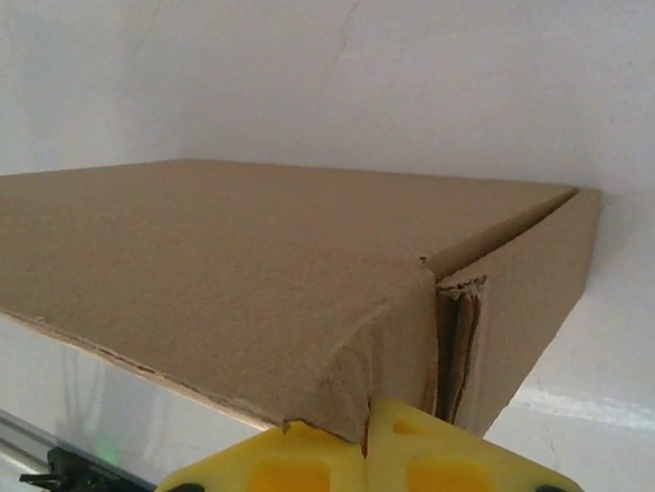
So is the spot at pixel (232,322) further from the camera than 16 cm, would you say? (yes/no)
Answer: no
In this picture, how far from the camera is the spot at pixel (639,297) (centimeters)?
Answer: 22.7 cm
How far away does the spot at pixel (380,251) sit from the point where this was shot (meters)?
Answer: 0.120 m
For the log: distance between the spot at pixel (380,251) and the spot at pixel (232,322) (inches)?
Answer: 1.5 in
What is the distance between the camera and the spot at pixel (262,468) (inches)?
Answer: 2.8 in
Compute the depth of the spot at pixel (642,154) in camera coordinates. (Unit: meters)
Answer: 0.217 m
